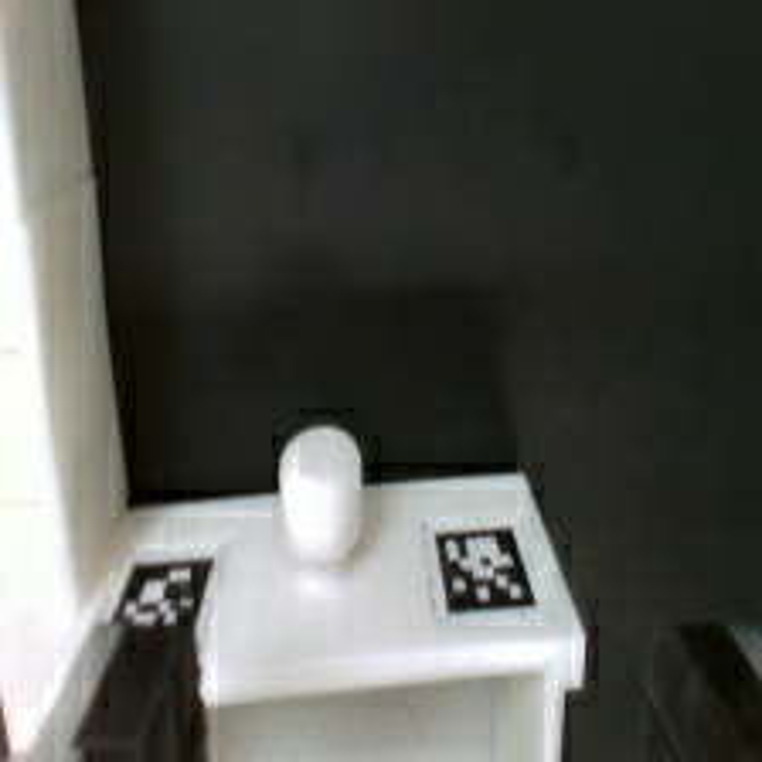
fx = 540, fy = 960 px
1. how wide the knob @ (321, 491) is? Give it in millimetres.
Approx. 18 mm.
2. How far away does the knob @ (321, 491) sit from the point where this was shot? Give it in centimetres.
Approx. 11.5 cm.
